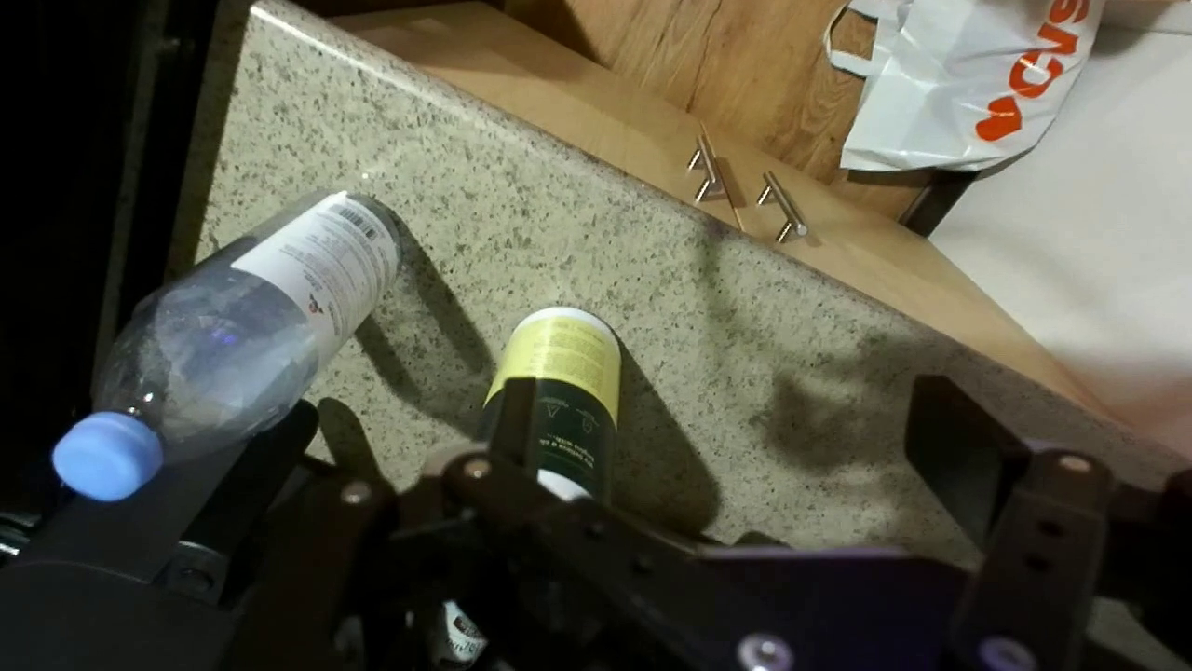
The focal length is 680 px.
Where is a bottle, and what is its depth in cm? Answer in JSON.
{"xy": [225, 343], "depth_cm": 30.4}
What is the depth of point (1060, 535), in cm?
9.1
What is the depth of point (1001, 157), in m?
1.08
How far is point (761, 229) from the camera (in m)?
0.68
